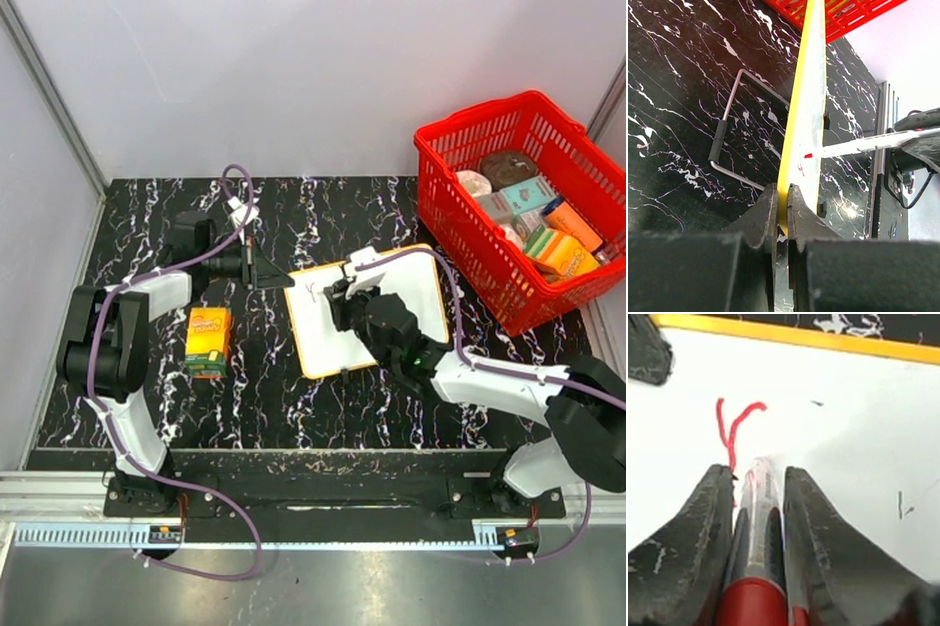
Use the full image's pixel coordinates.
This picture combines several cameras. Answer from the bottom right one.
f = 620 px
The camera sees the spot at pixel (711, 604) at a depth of 3 inches.
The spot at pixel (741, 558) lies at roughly 4 inches from the camera.
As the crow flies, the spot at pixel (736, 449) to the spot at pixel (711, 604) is 6 inches.
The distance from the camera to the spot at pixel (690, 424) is 9 inches.
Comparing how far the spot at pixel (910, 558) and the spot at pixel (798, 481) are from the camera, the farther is the spot at pixel (910, 558).
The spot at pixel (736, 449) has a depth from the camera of 9 inches.
